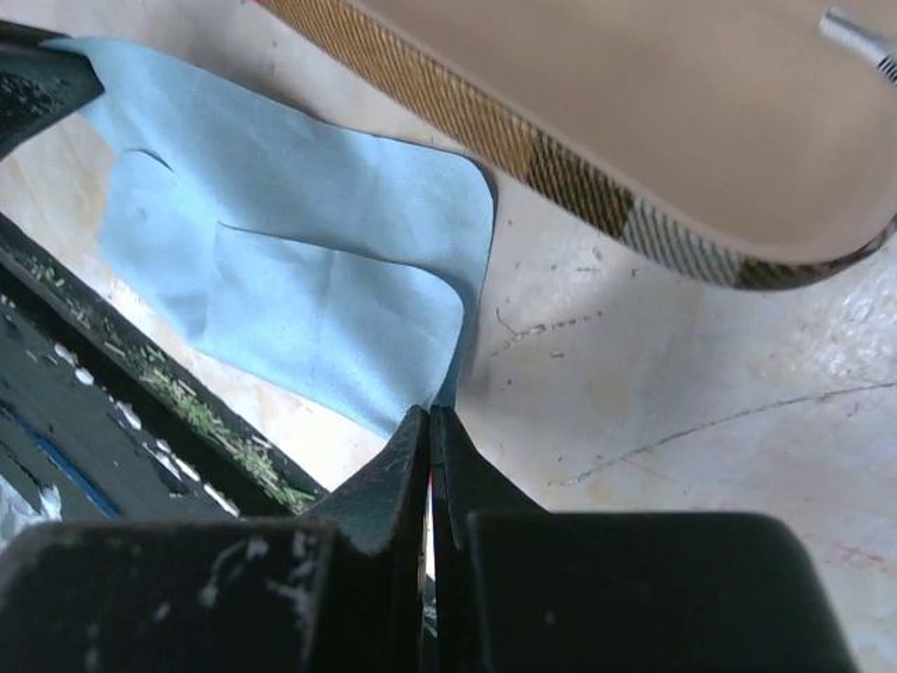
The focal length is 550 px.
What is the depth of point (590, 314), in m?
0.133
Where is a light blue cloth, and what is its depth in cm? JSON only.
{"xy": [313, 251], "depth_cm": 15.5}
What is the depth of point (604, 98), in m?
0.119
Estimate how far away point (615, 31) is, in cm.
11.4
